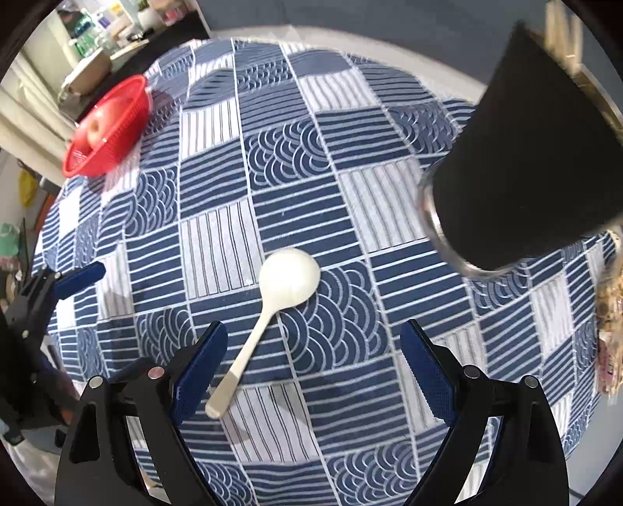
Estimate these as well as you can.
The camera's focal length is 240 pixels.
Is point (x=242, y=355) more remote from the camera than point (x=232, y=134)? Reply YES or NO. NO.
Estimate the real-world distance between point (x=173, y=129) and point (x=298, y=204). Tell me briefly. About 7.9 inches.
Give me the depth of point (x=298, y=204). Answer in a sentence. The camera is 7.4 inches from point (x=298, y=204).
Determine the additional camera distance of point (x=173, y=129) over point (x=219, y=318). Answer in a sentence. The gap is 2.1 inches.
Which of point (x=421, y=90) or point (x=177, y=72) is the shorter distance from the camera? Answer in a sentence. Point (x=421, y=90) is the nearer one.
Tell me how far it is between point (x=219, y=318) and point (x=242, y=355). Tell me briefly. 1.4 inches or so.
Tell me how far it is between point (x=177, y=72) and point (x=421, y=90). Answer in a sentence. They're about 14.6 inches apart.
